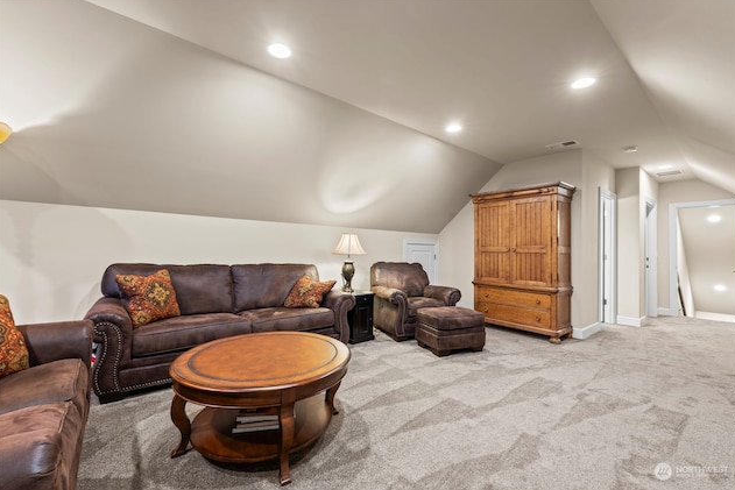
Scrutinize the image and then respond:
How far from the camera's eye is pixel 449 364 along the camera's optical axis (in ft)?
10.3

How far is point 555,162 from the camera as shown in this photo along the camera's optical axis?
14.8 ft

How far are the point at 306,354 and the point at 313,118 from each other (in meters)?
2.26

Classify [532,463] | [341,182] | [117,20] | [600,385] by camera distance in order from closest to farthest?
[532,463], [117,20], [600,385], [341,182]

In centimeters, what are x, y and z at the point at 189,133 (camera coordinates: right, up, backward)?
(-156, 98, -283)

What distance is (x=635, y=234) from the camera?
5014mm

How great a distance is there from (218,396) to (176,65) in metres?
2.31

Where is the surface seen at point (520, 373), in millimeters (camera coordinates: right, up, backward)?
(1390, -1166, -2943)

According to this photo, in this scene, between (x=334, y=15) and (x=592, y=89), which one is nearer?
(x=334, y=15)

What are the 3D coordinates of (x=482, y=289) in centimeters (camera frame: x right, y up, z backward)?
(167, -64, -468)

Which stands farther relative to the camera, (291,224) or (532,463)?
(291,224)

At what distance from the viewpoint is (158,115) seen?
262 cm

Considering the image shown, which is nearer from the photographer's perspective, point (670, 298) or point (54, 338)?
point (54, 338)

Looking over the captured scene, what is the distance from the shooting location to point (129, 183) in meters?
3.02

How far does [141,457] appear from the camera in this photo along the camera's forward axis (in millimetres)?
1711

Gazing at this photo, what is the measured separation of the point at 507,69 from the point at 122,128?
3.08 m

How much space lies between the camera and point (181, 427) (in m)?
1.70

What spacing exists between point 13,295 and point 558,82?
15.9 ft

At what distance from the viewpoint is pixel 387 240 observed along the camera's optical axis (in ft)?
17.0

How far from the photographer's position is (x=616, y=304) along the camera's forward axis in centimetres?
518

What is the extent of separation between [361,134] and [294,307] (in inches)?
79.4

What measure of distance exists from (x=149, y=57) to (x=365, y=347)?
322 centimetres

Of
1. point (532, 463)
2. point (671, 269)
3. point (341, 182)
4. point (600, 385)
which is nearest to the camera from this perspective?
point (532, 463)
